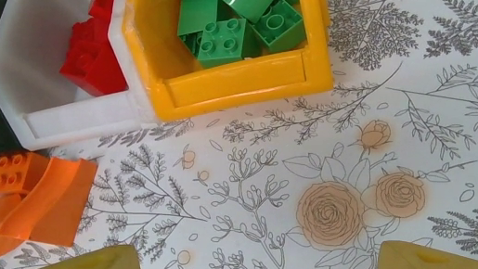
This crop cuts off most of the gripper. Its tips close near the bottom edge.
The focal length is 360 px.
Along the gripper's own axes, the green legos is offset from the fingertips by 0.011 meters left, 0.038 meters up and 0.199 meters forward.
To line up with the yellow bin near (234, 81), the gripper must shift left.
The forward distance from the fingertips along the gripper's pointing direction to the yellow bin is 0.149 meters.
